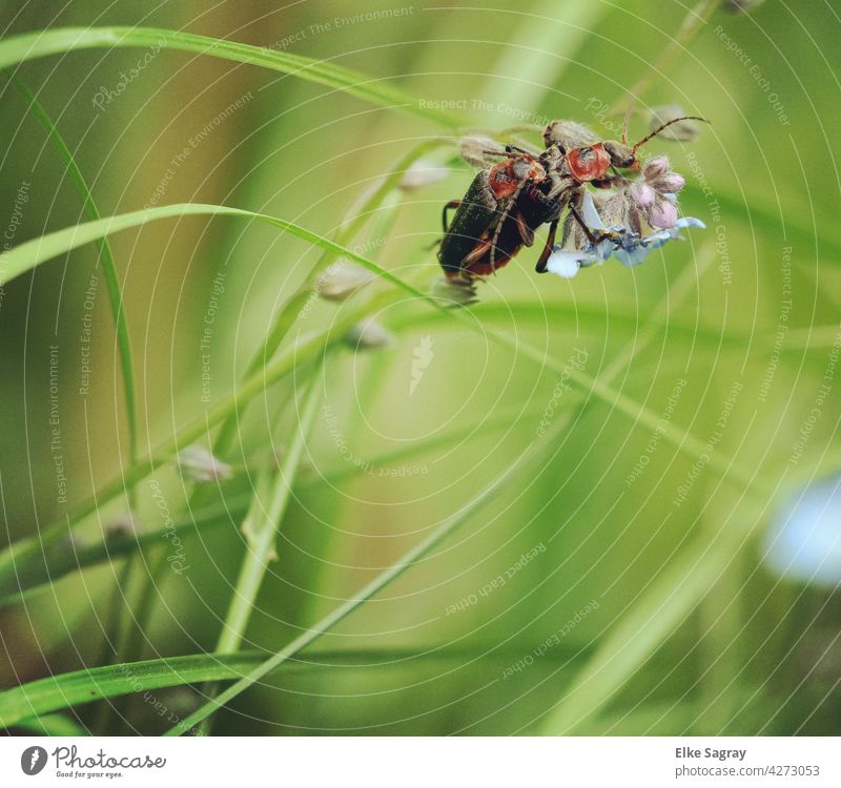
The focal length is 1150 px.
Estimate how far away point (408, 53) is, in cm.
9.6
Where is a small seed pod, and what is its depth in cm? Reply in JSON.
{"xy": [343, 280], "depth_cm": 8.2}
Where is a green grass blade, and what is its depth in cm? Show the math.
Pixel: (366, 592)
Endpoints: (167, 733), (552, 447)
Size in pixels = √((552 − 167)² + (733 − 447)²) = 480 px
Actual size ≈ 3.8 cm
Depth = focal length × actual size ÷ size in pixels = 1150 × 3.8 ÷ 480 = 9.1 cm
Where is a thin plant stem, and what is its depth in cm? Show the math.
Pixel: (266, 524)
Endpoints: (203, 726), (320, 360)
Size in pixels = √((320 − 203)² + (726 − 360)²) = 384 px
Actual size ≈ 3.0 cm
Depth = focal length × actual size ÷ size in pixels = 1150 × 3.0 ÷ 384 = 9.0 cm
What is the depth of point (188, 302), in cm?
9.4
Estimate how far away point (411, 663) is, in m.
0.092
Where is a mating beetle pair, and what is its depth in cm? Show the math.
Pixel: (531, 198)
Endpoints: (438, 261), (701, 118)
Size in pixels = √((701 − 438)² + (261 − 118)²) = 299 px
Actual size ≈ 2.1 cm
Depth = focal length × actual size ÷ size in pixels = 1150 × 2.1 ÷ 299 = 8.1 cm
